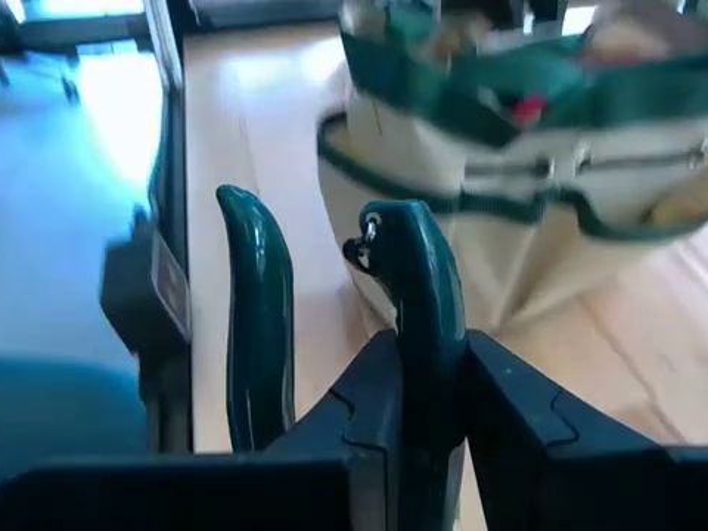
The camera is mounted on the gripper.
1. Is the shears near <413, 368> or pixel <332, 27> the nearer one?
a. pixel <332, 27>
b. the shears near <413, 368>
b
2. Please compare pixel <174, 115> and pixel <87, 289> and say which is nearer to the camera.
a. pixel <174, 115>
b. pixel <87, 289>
a
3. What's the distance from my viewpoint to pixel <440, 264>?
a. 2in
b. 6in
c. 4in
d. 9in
c
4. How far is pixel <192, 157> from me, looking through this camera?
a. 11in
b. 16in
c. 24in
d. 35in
b
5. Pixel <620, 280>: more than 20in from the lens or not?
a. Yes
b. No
b
